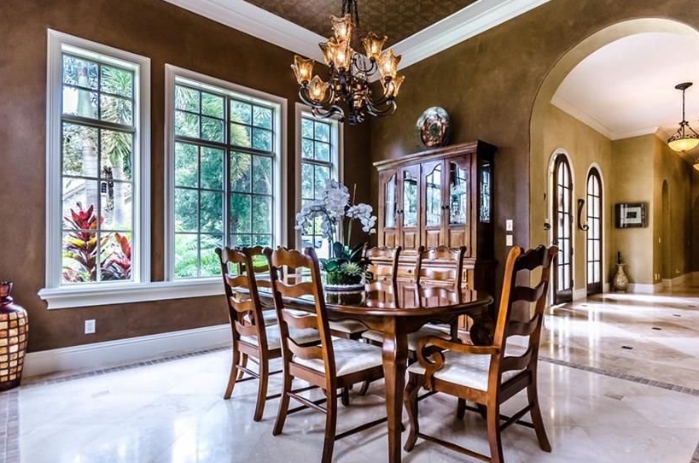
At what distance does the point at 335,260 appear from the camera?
245 centimetres

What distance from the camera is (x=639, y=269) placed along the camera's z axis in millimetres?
7358

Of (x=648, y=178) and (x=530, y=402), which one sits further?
(x=648, y=178)

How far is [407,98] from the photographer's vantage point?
17.0 feet

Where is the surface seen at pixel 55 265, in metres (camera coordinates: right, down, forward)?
(-2.37, 0.28, 3.27)

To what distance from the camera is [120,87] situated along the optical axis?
369 centimetres

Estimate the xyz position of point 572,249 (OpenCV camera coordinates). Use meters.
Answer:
(3.92, 0.31, 6.53)

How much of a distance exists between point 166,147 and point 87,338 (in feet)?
5.98

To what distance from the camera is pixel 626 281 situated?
7.45 m

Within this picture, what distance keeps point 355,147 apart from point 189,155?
7.44 ft

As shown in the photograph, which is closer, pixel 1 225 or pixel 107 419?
pixel 107 419

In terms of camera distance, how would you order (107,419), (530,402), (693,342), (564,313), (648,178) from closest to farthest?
(530,402)
(107,419)
(693,342)
(564,313)
(648,178)

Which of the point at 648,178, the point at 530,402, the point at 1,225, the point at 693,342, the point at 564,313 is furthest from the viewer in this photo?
the point at 648,178

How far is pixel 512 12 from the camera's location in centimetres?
395

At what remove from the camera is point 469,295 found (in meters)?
2.15

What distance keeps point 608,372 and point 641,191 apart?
615 cm

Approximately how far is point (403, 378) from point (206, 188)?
10.4 ft

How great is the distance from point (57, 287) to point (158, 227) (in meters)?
0.89

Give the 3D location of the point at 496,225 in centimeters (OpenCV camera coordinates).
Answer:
(159, -6, 407)

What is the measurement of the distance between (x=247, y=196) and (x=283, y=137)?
845 millimetres

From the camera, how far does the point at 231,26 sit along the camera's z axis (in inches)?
167

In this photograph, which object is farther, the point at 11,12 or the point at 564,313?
the point at 564,313

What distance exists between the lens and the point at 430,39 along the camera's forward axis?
4747 millimetres
